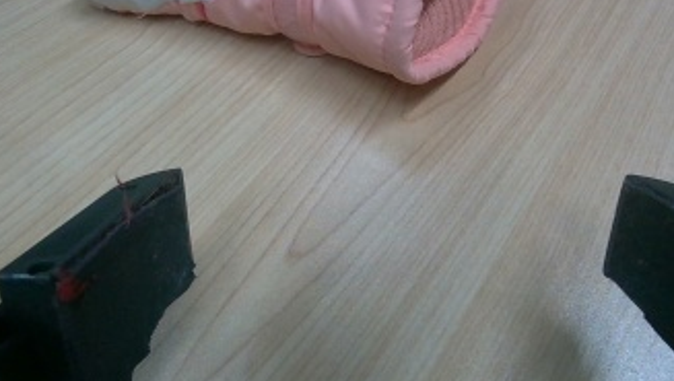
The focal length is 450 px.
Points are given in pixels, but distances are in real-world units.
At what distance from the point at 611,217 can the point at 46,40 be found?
0.786 ft

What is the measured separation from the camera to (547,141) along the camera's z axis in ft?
0.445

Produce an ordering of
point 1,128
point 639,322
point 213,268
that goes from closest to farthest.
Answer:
point 639,322 → point 213,268 → point 1,128

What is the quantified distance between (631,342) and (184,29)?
0.648ft

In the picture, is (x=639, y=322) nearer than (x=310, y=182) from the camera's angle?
Yes

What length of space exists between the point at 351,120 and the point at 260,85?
0.134ft

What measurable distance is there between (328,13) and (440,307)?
0.097 m

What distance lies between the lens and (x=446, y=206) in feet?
0.419

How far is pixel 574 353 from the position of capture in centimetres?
10.1

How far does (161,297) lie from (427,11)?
127mm

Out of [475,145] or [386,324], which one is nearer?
[386,324]

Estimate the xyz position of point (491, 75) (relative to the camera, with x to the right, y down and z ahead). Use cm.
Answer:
(5.5, -4.1, 15.5)

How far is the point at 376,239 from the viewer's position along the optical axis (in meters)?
0.125

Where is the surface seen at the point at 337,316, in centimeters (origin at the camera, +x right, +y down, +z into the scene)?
(0.0, 3.2, 11.5)

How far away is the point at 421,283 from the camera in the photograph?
116 mm

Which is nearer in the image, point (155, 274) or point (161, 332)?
point (155, 274)

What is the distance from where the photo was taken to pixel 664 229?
0.073 m

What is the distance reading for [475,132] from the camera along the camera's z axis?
0.142 metres

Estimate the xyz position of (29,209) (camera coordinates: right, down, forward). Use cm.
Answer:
(-10.1, 0.6, 15.1)

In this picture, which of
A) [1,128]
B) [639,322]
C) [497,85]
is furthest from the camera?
[1,128]

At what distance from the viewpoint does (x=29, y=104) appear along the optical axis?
183mm

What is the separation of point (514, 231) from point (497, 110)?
0.046 metres

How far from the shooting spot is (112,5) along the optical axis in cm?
20.5
